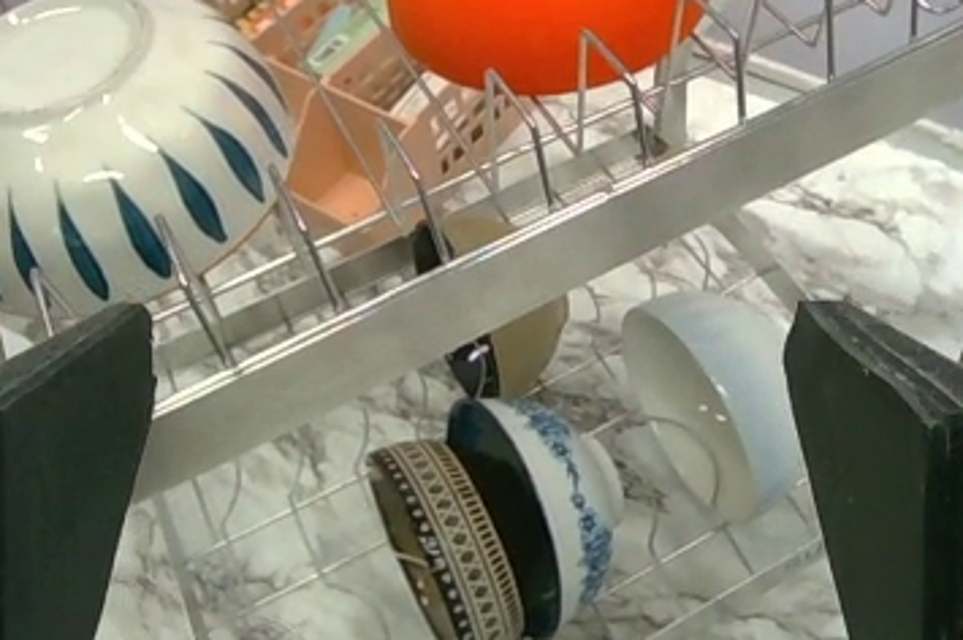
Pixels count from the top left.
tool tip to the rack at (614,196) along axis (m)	0.09
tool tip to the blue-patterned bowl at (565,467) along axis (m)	0.13
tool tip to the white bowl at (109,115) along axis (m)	0.12
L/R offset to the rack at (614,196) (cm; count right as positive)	+3
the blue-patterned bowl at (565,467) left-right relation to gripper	right
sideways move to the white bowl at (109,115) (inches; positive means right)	-4
